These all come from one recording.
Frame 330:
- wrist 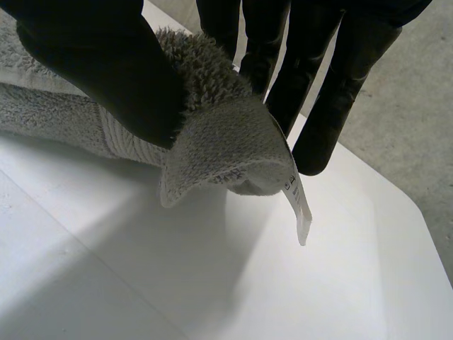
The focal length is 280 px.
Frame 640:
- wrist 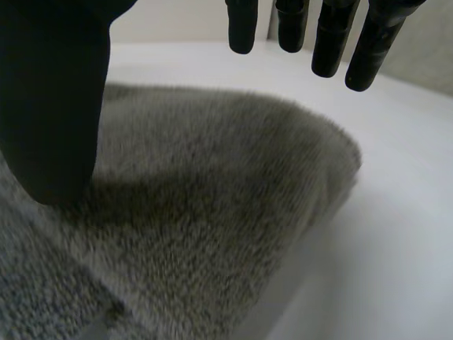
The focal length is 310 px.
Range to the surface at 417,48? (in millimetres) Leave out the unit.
591
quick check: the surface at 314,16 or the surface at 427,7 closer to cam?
surface at 427,7
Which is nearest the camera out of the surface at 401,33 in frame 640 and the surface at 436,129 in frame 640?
surface at 436,129 in frame 640
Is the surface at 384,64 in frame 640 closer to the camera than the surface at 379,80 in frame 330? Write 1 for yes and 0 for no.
0
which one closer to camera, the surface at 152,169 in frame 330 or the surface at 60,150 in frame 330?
surface at 60,150 in frame 330
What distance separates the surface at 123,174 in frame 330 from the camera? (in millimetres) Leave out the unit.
211
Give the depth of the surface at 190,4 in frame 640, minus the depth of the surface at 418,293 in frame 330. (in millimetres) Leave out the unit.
363
